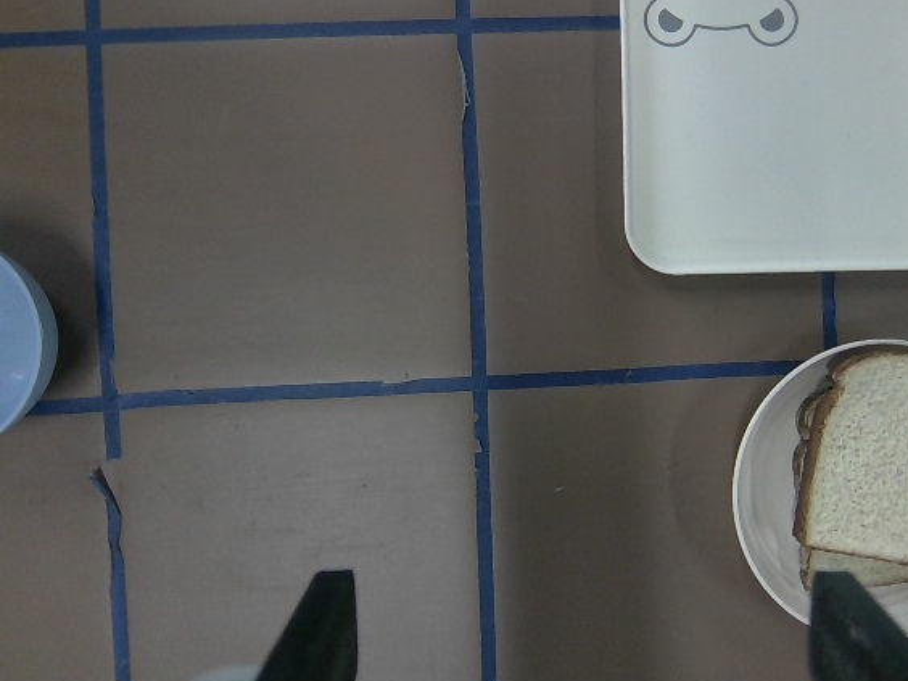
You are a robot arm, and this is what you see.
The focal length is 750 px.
Should the end effector go left or right so it's aligned with the bread seen at (895, 438)? -> right
What's the range from the camera to the bread seen at (895, 438)? -> ~0.479 meters
